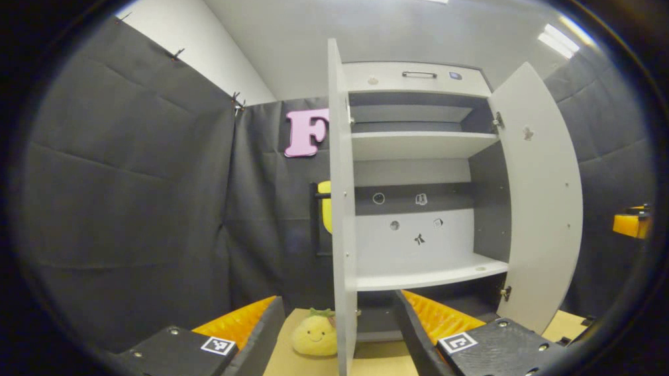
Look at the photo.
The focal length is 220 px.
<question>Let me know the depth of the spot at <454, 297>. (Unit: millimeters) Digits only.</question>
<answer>665</answer>
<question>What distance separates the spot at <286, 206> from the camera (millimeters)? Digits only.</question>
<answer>1064</answer>
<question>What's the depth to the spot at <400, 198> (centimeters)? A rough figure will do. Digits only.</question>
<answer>78</answer>
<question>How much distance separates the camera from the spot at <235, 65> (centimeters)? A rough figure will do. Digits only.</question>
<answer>161</answer>
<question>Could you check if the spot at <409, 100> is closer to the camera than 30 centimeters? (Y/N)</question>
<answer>N</answer>
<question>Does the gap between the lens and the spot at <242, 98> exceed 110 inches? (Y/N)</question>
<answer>N</answer>
